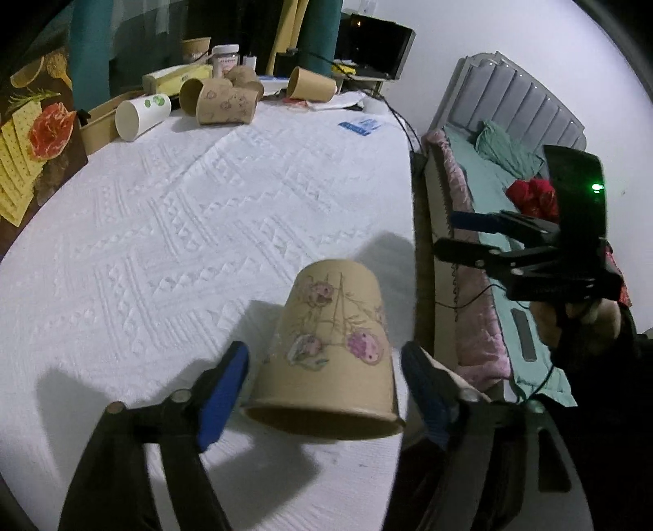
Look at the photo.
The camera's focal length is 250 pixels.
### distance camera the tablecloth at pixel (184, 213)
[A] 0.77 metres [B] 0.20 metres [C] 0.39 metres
[B]

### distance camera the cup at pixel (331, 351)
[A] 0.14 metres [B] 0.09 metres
[B]

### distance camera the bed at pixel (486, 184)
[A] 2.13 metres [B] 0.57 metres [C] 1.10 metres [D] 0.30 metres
[C]

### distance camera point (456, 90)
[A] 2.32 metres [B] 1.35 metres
[B]

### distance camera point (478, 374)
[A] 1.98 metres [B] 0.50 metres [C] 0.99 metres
[B]

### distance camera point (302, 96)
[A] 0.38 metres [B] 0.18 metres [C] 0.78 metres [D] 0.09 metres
[A]

